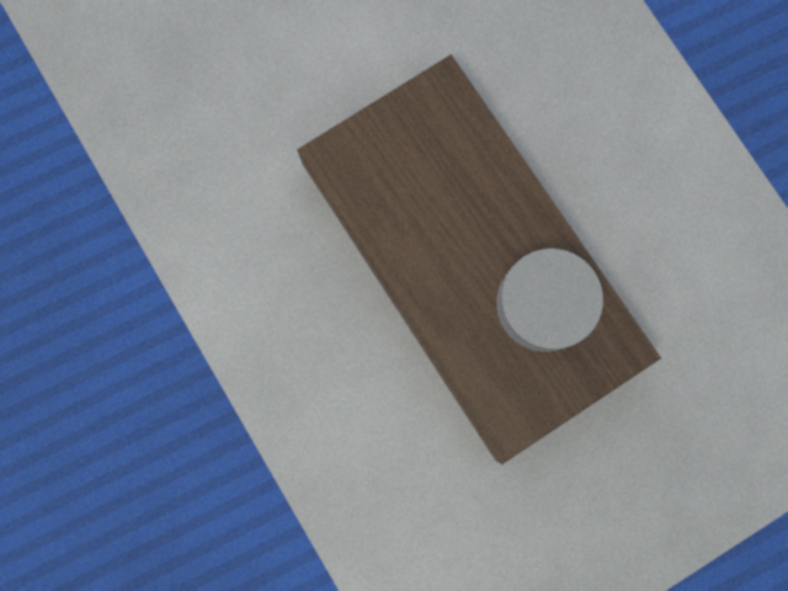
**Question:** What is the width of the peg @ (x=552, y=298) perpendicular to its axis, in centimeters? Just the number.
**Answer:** 3

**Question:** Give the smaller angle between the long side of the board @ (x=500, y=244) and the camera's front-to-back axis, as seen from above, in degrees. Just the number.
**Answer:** 32

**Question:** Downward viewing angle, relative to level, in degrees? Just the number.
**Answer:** 82

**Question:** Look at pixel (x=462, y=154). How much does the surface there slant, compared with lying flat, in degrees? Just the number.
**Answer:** 0

